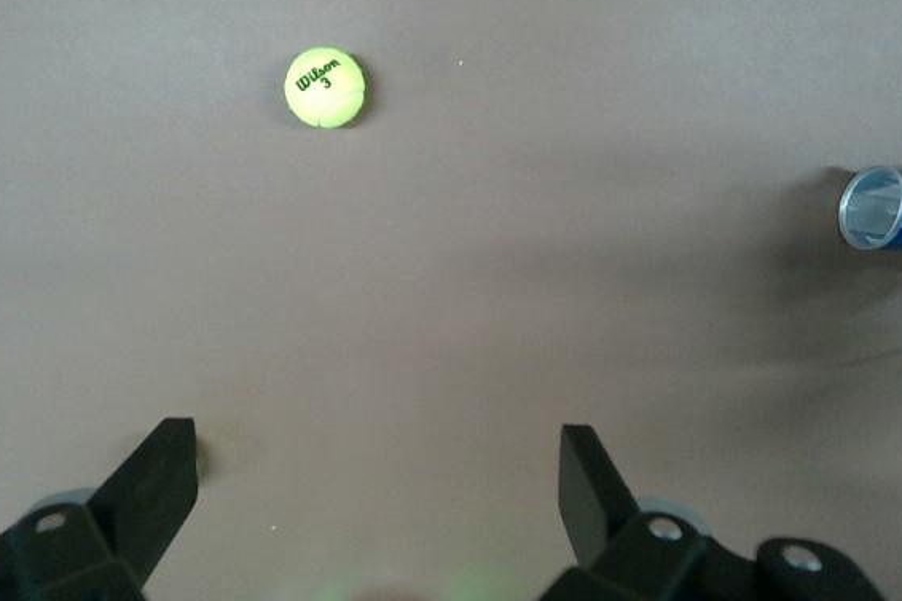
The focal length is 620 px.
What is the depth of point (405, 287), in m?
0.612
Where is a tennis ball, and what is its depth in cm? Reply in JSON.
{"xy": [325, 86], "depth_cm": 51.6}
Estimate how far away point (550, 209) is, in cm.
59.2
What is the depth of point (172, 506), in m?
0.140
